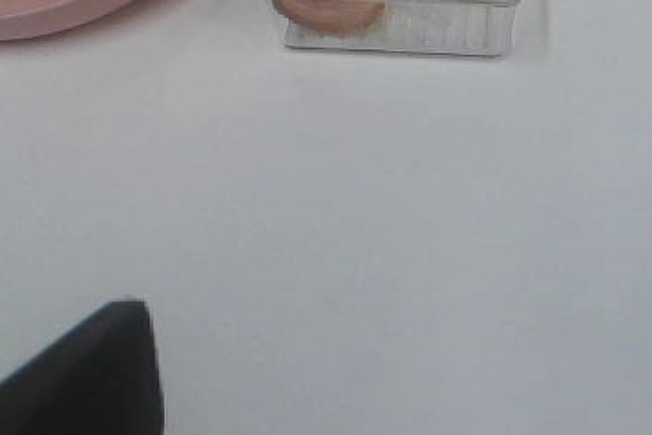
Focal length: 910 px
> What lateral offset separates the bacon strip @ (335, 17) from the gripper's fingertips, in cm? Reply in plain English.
Centering the tool tip on the bacon strip @ (335, 17) calls for a sideways translation of 4.7 centimeters to the left.
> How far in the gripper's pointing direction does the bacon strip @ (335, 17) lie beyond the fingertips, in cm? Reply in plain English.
Depth-wise, along the approach, the bacon strip @ (335, 17) lies in front of the fingers by 35.1 centimeters.
